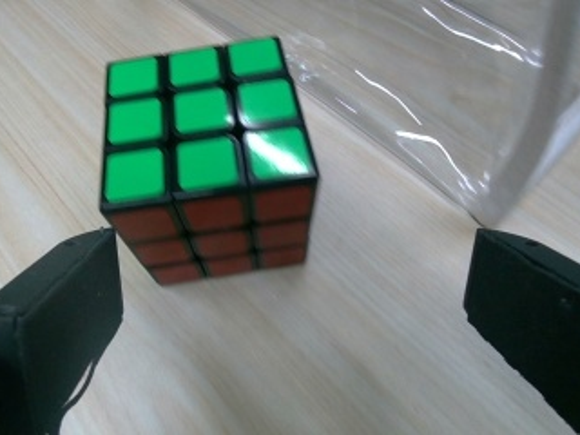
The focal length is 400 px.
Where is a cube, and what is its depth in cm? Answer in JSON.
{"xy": [209, 167], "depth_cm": 10.1}
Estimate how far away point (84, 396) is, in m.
0.129
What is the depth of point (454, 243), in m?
0.148
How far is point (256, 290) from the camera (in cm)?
14.4
